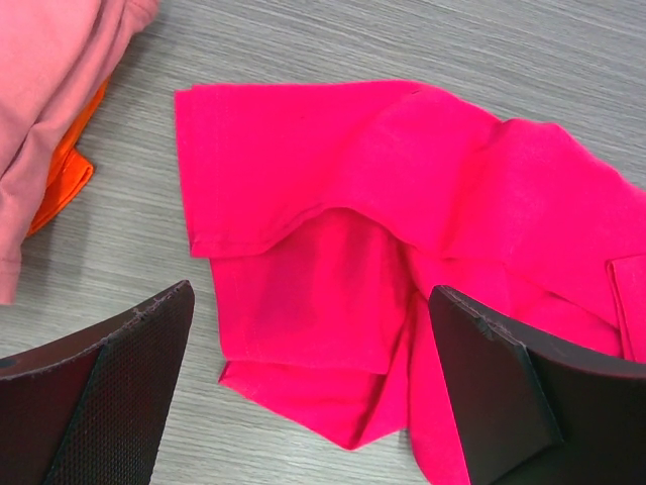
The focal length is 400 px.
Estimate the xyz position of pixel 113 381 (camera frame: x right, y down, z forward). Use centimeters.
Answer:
(-4.8, 3.1, 9.0)

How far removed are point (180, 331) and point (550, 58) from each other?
1.020ft

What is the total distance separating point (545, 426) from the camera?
0.252ft

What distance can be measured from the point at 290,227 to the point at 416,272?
7.9 cm

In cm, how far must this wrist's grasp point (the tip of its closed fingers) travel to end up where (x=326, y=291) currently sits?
8.7

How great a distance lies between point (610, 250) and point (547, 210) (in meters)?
0.065

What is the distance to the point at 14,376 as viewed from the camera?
2.55 inches

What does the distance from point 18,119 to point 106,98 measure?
6.1 cm

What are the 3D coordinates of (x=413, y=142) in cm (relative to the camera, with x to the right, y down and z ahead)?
(5.4, -6.2, 24.1)

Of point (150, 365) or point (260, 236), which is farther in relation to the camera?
point (260, 236)

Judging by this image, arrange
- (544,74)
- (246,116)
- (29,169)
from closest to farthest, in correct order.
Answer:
(29,169)
(246,116)
(544,74)

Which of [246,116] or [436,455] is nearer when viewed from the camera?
[436,455]

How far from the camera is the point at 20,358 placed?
7.9 cm

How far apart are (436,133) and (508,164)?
0.154 feet

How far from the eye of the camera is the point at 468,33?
0.279 meters

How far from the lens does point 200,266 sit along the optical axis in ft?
0.789

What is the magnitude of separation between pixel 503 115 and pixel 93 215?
0.277 m

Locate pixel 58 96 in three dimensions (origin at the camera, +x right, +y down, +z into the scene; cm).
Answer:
(-13.4, -7.5, 19.8)

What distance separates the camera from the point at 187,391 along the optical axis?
0.233 meters

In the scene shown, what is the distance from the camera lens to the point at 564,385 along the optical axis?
0.232 feet

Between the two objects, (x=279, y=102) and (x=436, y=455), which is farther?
(x=279, y=102)

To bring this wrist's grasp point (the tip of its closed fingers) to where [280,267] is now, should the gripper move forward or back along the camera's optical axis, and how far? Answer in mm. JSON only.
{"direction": "forward", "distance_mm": 89}

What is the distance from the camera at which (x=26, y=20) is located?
7.28 inches

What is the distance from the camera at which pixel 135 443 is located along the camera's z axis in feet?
0.334

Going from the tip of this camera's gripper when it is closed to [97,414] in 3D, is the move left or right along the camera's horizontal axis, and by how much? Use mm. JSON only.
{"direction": "left", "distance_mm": 45}

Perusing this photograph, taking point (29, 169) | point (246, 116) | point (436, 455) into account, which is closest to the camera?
point (29, 169)

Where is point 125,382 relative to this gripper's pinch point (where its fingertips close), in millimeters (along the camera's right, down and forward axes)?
(-45, 15, -53)
